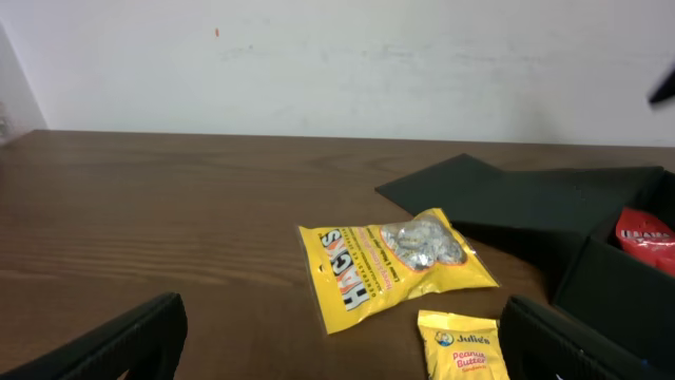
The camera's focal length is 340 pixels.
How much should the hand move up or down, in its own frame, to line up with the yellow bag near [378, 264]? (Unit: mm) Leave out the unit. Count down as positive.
119
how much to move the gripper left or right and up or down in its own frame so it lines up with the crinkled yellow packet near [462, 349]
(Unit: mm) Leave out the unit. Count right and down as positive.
87, 136
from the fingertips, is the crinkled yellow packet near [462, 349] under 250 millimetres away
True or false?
True.
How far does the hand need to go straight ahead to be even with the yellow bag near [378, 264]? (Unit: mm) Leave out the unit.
171
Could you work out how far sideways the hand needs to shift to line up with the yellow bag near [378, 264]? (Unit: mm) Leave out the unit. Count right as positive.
33
